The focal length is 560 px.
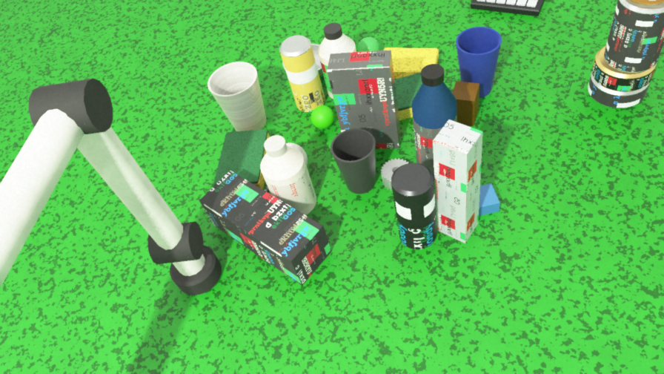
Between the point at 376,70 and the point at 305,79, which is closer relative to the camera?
the point at 376,70

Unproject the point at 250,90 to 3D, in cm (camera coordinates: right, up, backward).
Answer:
(-13.4, 15.8, -91.1)

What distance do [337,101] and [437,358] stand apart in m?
0.39

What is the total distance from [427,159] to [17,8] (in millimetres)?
1202

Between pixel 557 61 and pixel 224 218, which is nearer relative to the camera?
pixel 224 218

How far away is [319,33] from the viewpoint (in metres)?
1.14

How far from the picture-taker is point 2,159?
3.504ft

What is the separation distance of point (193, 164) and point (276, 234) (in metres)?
0.29

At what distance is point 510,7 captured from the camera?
105.8 cm

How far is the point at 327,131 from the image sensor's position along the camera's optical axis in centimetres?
95.9

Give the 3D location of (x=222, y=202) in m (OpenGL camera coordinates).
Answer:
(-0.160, -0.023, -0.811)

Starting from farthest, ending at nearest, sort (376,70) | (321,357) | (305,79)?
1. (305,79)
2. (376,70)
3. (321,357)

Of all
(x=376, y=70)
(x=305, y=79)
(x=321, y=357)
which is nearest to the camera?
(x=321, y=357)

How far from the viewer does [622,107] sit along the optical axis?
87.0 cm

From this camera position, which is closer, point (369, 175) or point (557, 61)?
point (369, 175)

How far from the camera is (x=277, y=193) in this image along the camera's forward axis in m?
0.81

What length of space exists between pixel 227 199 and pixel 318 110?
233mm

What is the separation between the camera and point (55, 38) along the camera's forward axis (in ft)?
4.28

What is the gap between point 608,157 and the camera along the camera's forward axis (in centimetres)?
82.4

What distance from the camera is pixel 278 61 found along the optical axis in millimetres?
1104

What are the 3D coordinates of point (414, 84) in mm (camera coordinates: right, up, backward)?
(142, 175, -951)

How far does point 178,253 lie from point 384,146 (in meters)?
0.37

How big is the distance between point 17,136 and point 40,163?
2.331ft
